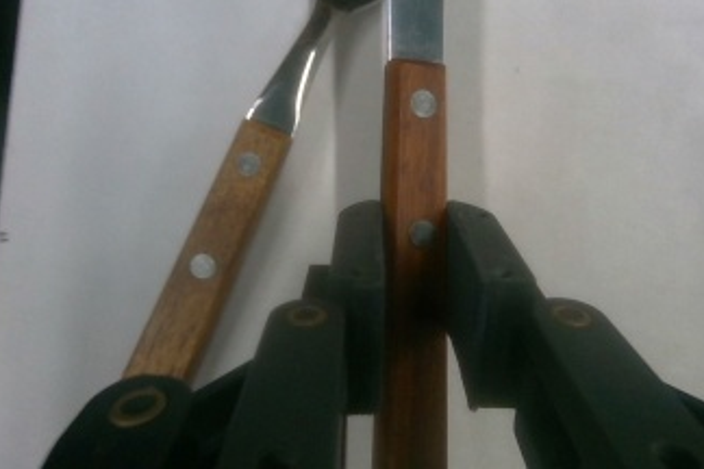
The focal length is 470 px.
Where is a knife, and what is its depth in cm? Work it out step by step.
Location: (413, 166)
Opposite edges: (383, 208), (444, 208)
Span in the image = 444 - 383 = 61 px
Real span: about 1.2 cm
Distance from the camera = focal length * real span / span in the image = 470 * 1.2 / 61 = 9.2 cm
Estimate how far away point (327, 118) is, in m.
0.135
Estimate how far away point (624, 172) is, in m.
0.139
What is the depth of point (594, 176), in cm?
13.8
